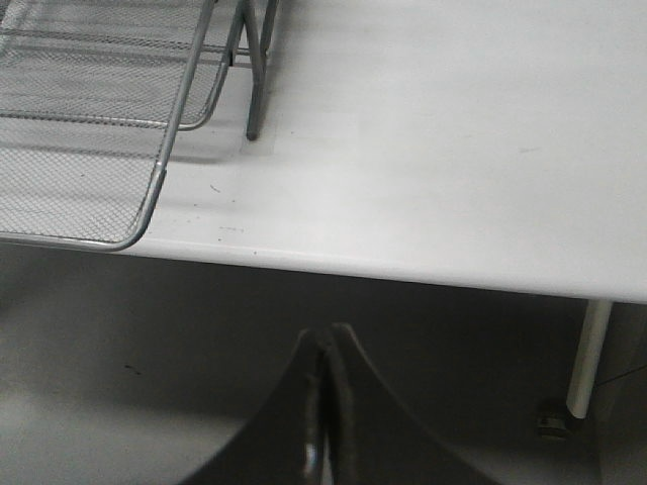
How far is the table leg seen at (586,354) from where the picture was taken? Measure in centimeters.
82.0
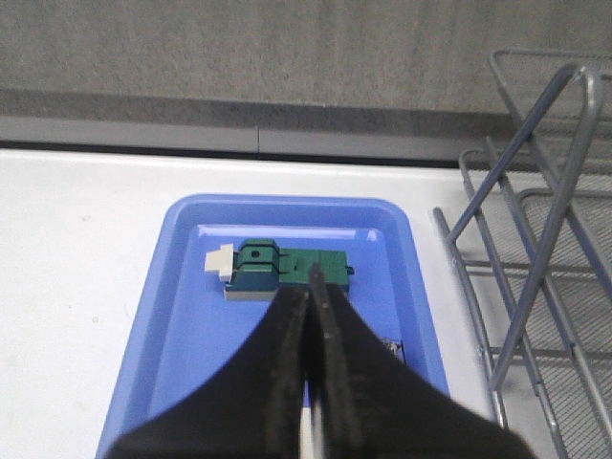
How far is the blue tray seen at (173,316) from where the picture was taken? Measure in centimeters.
44.4
